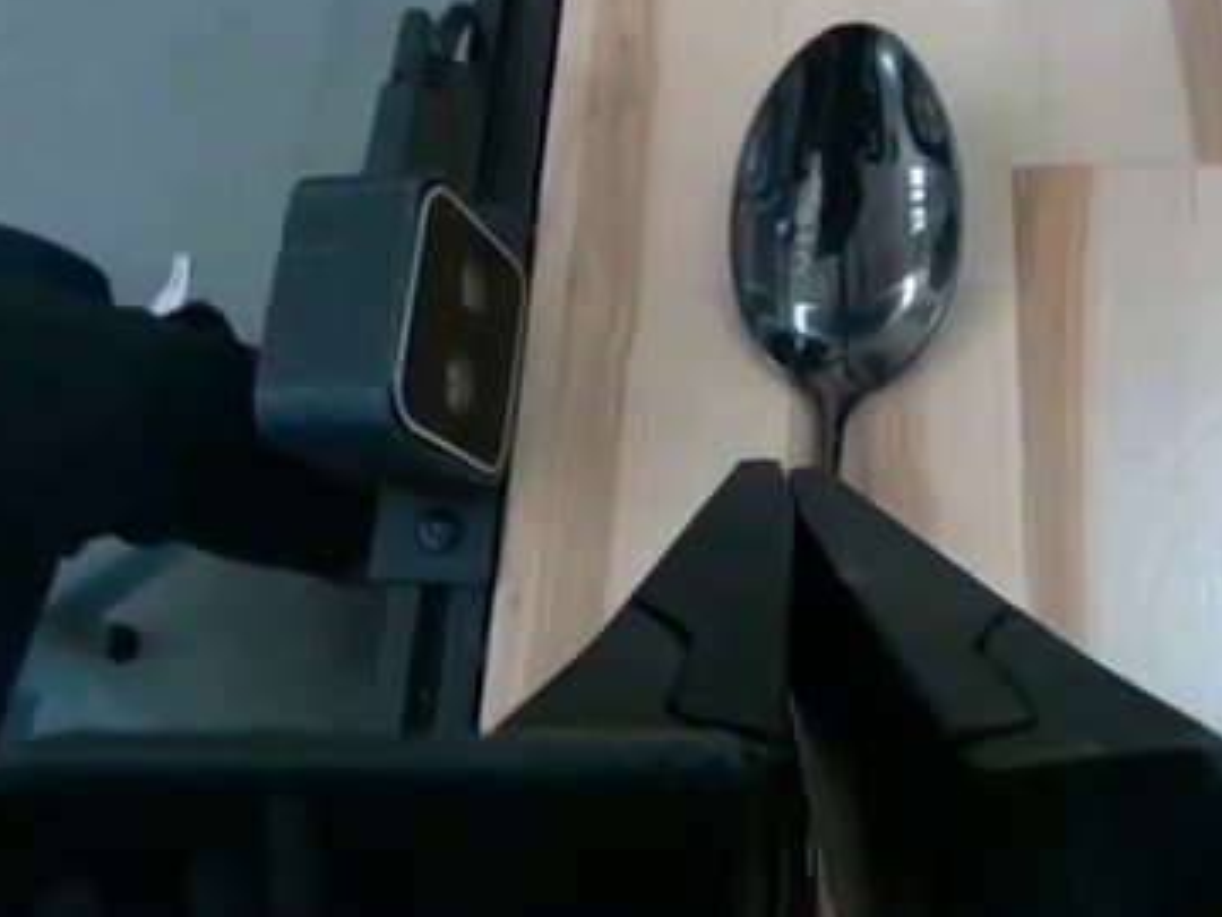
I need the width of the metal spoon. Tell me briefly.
Probably around 41 mm.
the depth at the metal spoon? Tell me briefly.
198 mm, roughly.
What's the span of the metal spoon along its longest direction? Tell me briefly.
Around 73 mm, longest side.
